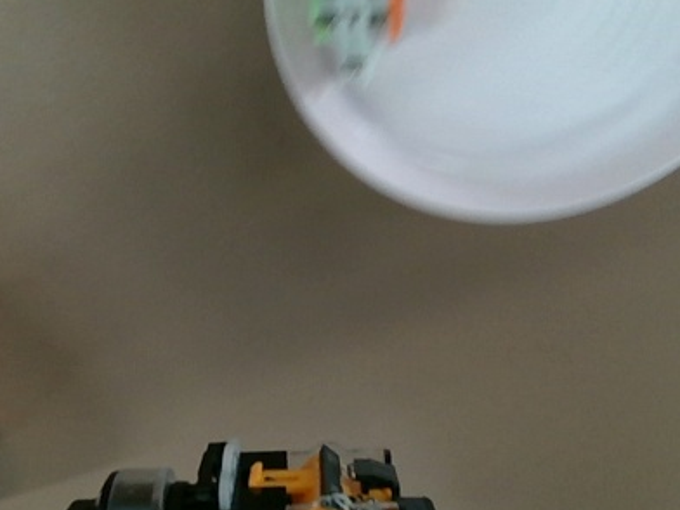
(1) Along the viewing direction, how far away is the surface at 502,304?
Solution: Somewhere near 34.8 cm.
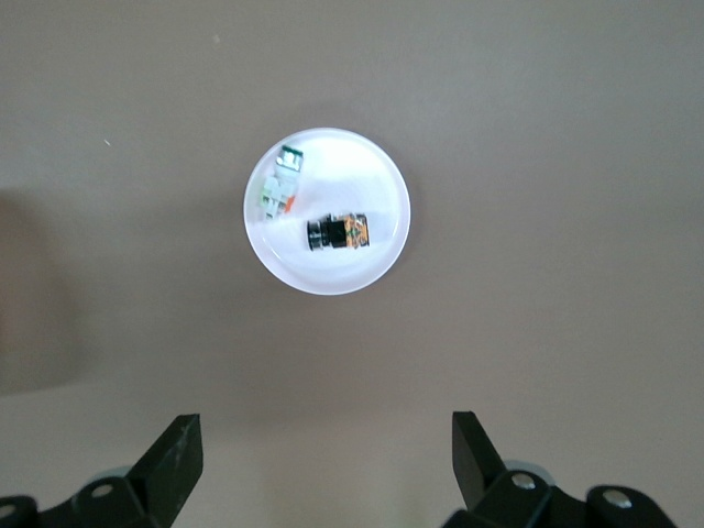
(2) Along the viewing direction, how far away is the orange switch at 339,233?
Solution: Somewhere near 46.7 cm.
